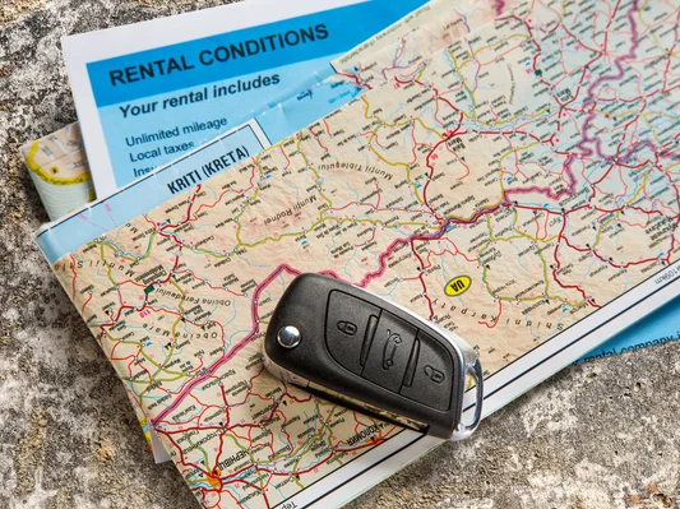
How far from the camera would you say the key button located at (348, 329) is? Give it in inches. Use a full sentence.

The key button located at (348, 329) appears at a camera distance of 14.0 inches.

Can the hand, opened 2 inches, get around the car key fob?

yes

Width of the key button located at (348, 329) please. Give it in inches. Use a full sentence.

Measured across, the key button located at (348, 329) comes to 0.6 inches.

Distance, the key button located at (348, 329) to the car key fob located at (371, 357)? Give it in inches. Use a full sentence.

The car key fob located at (371, 357) lies at a distance from the key button located at (348, 329) of about 0.5 inches.

